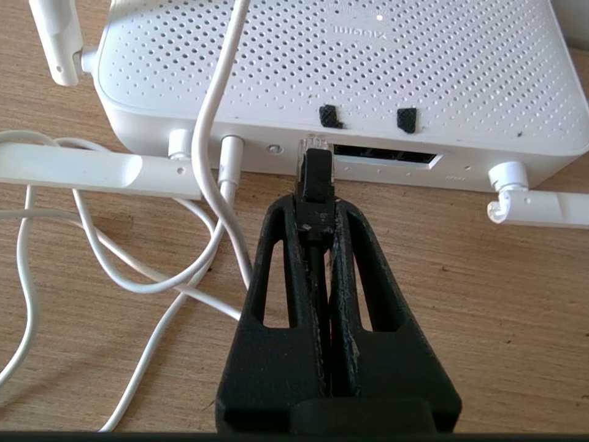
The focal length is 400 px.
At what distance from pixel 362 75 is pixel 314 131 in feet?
0.104

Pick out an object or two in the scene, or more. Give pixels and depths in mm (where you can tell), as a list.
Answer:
- ethernet cable (316, 178)
- dark port strip (389, 155): 167 mm

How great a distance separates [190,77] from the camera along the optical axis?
14.7cm

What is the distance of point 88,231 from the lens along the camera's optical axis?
0.478 ft

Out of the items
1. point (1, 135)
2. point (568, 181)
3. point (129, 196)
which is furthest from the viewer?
point (568, 181)

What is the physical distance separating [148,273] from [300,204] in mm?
65

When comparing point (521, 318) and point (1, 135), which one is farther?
point (521, 318)

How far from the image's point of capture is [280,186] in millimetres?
174

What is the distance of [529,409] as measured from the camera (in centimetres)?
14.9

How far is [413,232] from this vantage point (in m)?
0.174

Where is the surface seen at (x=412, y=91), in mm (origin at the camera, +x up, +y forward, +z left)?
(50, 155, -45)

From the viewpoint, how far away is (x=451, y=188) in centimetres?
18.6

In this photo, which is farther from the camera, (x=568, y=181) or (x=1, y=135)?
(x=568, y=181)

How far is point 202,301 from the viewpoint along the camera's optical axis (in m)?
0.143

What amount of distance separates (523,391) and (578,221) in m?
0.070

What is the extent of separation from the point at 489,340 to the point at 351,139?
0.314 ft

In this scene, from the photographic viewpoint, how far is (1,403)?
0.126m

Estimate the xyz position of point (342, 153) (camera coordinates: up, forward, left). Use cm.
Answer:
(2.7, 16.4, -1.9)
